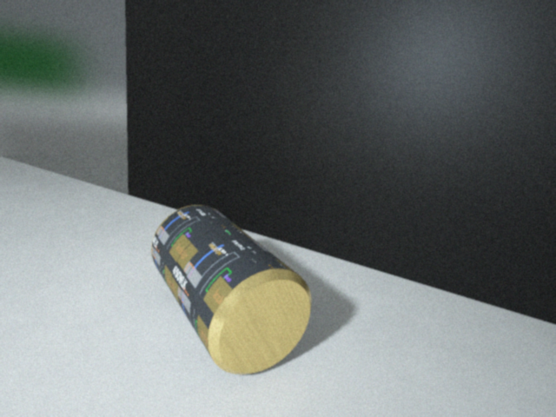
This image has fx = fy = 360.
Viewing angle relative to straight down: 72 deg
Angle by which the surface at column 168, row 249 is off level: 65 deg
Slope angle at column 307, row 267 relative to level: 0 deg
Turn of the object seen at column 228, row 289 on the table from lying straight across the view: 58 deg
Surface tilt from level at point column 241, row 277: 25 deg
